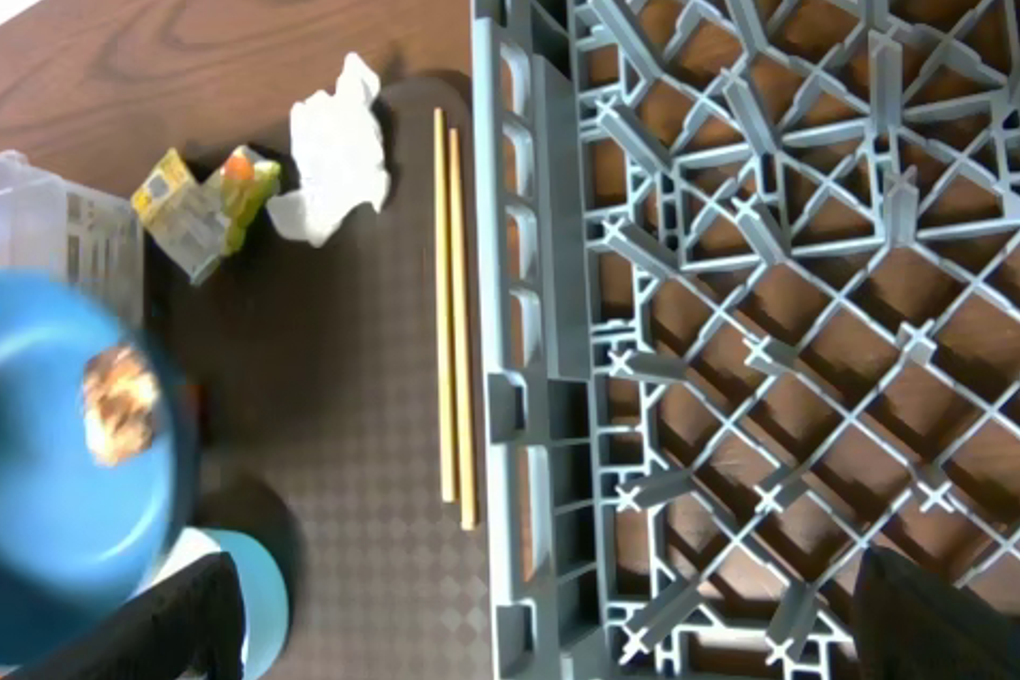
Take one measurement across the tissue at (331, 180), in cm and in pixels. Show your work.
True span ≈ 12.0 cm
Endpoints: (314, 245), (363, 63)
Span in pixels = sqrt((363 - 314)^2 + (245 - 63)^2) = 188 px
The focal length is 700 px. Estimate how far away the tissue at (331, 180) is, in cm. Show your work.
Depth = focal length * true span / span in pixels = 700 * 12.0 / 188 = 44.7 cm
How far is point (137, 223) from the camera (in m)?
0.54
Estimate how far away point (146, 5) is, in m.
0.58
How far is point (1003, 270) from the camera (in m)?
0.29
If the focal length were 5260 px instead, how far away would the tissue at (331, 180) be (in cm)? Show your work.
Depth = focal length * true span / span in pixels = 5260 * 12.0 / 188 = 335.7 cm
